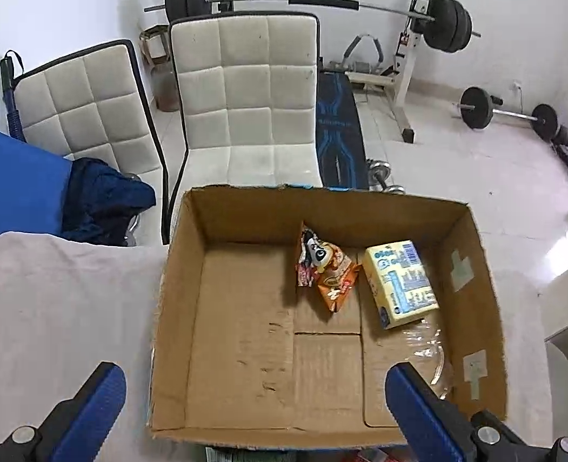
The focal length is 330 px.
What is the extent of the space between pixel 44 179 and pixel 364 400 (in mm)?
880

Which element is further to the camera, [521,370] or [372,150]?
[372,150]

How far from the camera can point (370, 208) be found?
14.91 inches

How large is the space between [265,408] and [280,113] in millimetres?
828

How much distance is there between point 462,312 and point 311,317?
0.191 m

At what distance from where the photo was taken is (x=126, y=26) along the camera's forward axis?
130.3 centimetres

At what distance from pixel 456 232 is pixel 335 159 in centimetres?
107.5

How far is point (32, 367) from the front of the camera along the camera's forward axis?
1.063 feet

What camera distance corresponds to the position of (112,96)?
0.762 m

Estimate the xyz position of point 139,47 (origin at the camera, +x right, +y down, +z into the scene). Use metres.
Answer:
(-0.758, -1.039, 1.507)

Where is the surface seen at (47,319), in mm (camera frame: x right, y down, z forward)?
(-328, 115, 365)

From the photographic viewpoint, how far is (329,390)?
1.133 ft

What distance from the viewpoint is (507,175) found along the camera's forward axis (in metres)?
1.695

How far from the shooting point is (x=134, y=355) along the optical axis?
355mm

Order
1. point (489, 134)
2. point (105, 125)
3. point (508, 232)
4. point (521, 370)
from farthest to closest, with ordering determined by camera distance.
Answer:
point (489, 134) > point (508, 232) > point (105, 125) > point (521, 370)

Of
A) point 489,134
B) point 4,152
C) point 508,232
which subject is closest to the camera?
point 4,152

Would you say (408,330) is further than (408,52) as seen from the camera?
No

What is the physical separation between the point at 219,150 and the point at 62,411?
1005mm

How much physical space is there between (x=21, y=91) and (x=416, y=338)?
1.061 m

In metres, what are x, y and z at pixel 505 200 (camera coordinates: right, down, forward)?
(1.246, -0.203, 1.565)

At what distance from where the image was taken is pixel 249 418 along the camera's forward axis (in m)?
0.320

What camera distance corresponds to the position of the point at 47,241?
1.429 feet

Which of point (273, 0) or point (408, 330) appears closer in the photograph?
point (408, 330)
